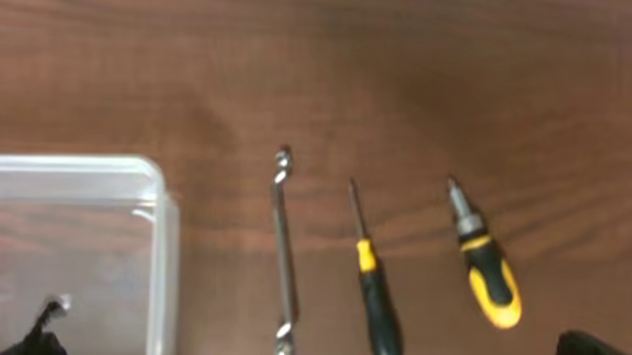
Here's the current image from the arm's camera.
Give the depth of the spot at [545, 25] relative to the camera. A rough figure will do. ~46 centimeters
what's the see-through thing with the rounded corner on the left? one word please container
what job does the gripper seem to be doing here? it looks like it's picking up hand tools from the table, maybe to put them in the clear container.
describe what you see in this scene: a few hand tools are laid out side by side on a brown wooden surface: a long silver metal one and two with black and yellow handles. a clear plastic container sits at the left, and dark gripper tips poke in at the bottom corners. the picture is a bit blurry.
